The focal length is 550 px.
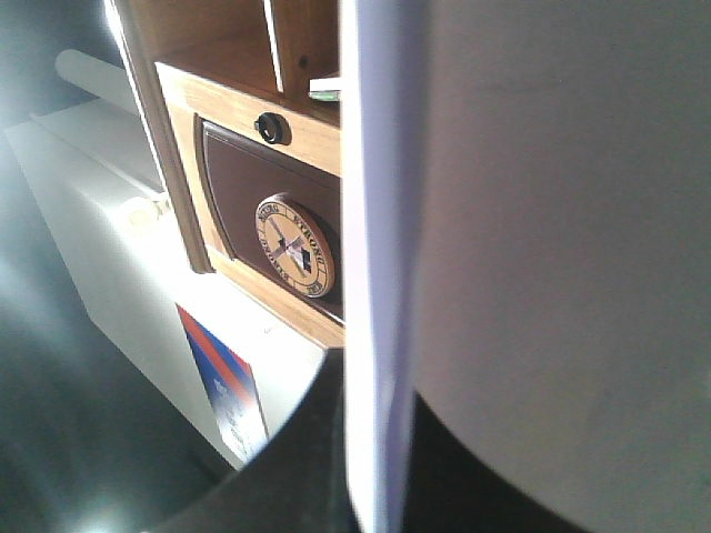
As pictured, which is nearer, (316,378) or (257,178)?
(316,378)

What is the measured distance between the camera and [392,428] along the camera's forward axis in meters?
0.083

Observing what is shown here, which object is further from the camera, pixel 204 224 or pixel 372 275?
pixel 204 224

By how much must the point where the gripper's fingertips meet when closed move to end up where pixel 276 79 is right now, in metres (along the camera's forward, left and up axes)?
(0.617, 0.109, 0.256)

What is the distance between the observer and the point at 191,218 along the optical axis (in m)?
1.061

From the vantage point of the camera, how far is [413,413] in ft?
0.287

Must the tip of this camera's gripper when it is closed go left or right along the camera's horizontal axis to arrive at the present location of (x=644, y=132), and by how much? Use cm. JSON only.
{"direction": "right", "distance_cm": 18.4}

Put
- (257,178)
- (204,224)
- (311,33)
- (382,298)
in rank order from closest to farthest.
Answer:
1. (382,298)
2. (311,33)
3. (257,178)
4. (204,224)

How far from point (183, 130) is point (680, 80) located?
2.442 ft

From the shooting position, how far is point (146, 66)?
0.862m

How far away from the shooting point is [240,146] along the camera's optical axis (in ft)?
2.620

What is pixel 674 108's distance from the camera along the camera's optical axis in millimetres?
343

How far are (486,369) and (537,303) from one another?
3.48 inches

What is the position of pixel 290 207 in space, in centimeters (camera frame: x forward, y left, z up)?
(76.5, 9.3, 5.7)

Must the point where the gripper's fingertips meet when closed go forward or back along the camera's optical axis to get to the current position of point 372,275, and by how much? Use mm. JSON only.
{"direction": "back", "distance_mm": 21}

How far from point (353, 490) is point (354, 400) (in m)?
0.015

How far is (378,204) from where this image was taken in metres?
0.100

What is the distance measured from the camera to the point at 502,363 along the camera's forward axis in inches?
19.94

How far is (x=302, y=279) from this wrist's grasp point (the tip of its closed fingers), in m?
0.720

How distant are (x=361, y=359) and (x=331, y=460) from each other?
0.035 meters

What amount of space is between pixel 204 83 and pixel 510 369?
571 millimetres

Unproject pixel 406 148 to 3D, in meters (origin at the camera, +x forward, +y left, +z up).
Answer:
(0.353, -0.031, 0.064)

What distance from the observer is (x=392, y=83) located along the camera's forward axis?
0.139 metres

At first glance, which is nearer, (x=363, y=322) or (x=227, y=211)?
(x=363, y=322)

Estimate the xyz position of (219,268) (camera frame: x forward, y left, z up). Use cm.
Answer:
(107.2, 26.9, -4.0)

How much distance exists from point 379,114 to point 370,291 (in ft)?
0.226

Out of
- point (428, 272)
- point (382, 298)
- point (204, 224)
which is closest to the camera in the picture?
point (382, 298)
